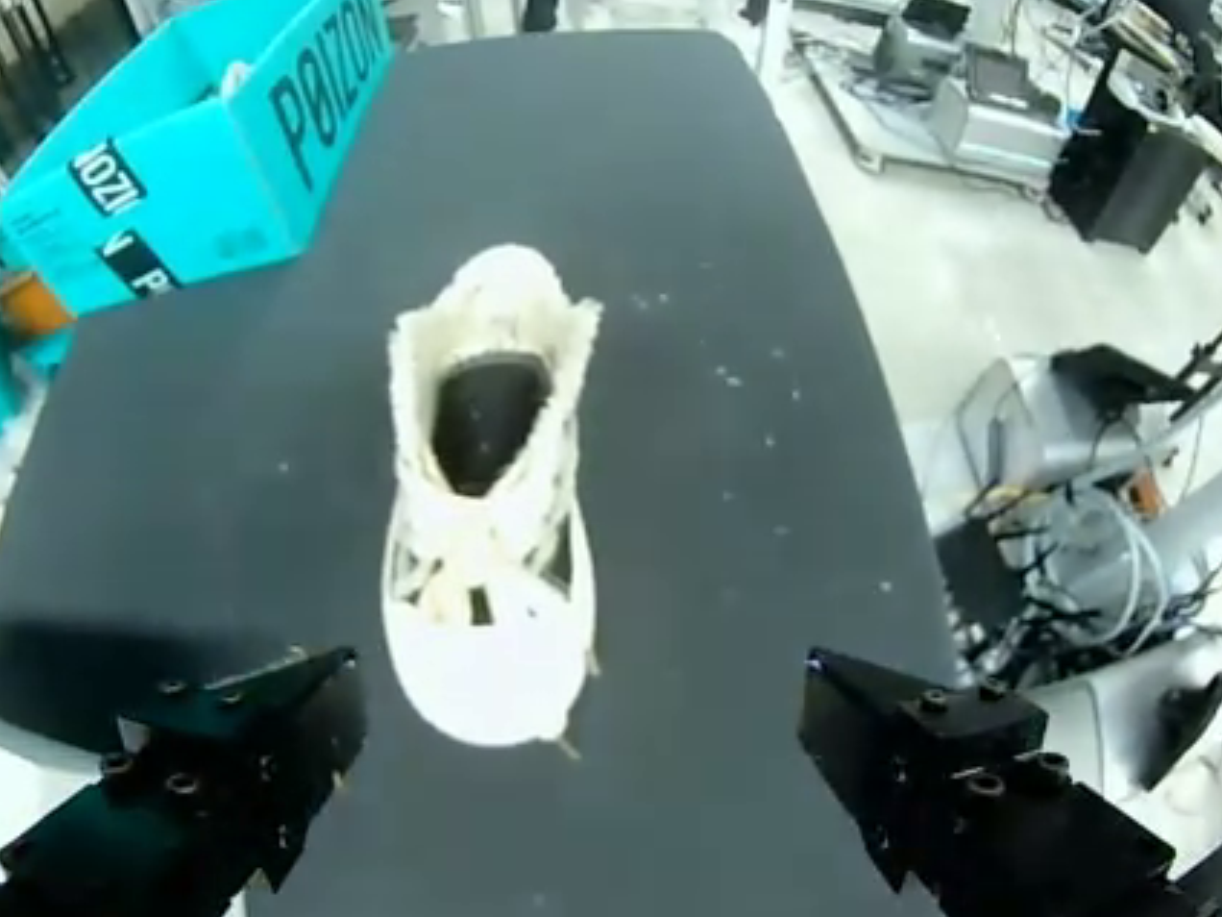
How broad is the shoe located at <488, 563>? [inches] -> ~2.8 inches.
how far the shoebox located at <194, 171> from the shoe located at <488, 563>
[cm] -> ~36.2 centimeters.
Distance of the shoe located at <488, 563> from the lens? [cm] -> ~23.0 centimeters.
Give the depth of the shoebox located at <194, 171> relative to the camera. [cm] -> ~33.5 centimeters.
